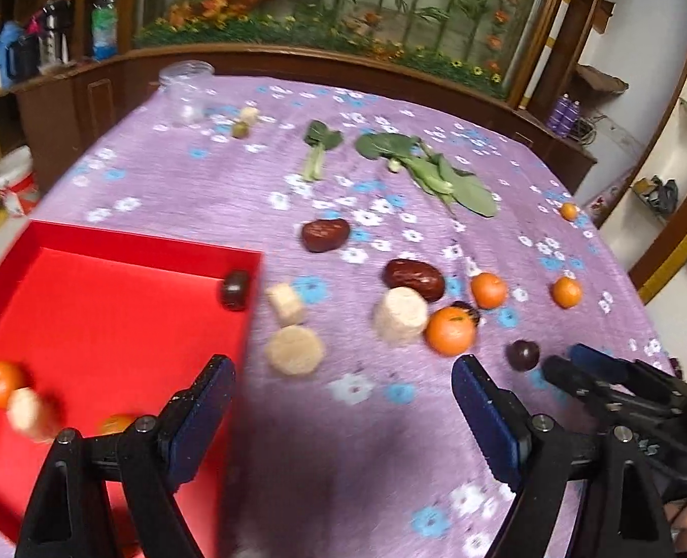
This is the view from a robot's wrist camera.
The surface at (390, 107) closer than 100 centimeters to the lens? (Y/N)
Y

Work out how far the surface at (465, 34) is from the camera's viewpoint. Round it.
Close to 99 centimeters.

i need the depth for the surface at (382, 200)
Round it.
Roughly 32 centimeters from the viewpoint.

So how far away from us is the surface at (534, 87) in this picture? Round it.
120 centimeters or so.

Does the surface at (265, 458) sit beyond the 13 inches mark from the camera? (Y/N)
N

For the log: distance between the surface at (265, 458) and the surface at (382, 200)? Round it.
Estimated: 27 centimeters.

